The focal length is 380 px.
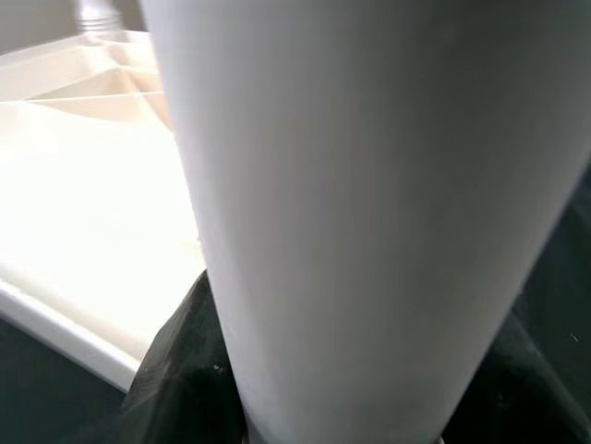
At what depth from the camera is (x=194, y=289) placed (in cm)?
6.9

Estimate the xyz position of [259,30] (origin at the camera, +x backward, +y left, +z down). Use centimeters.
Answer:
(-4.3, 0.4, -2.1)

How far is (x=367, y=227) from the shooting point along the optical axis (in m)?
0.052

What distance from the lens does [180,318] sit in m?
0.063

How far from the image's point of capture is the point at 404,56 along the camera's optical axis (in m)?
0.042

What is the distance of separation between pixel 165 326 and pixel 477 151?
56 millimetres

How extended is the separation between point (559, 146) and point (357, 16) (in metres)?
0.032

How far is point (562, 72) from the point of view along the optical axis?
4.4 centimetres

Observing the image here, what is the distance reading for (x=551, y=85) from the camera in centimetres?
4.4

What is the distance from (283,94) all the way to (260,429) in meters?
0.053

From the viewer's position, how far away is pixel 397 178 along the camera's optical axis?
0.048 meters

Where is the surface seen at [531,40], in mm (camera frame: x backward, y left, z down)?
(-41, -26, -19)

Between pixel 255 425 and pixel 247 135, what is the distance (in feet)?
0.155

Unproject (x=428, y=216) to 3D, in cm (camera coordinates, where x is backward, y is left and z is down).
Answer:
(-5.1, -1.8, 0.0)

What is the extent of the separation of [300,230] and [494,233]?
2.8cm

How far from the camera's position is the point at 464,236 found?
0.173ft

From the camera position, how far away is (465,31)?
4.0 centimetres
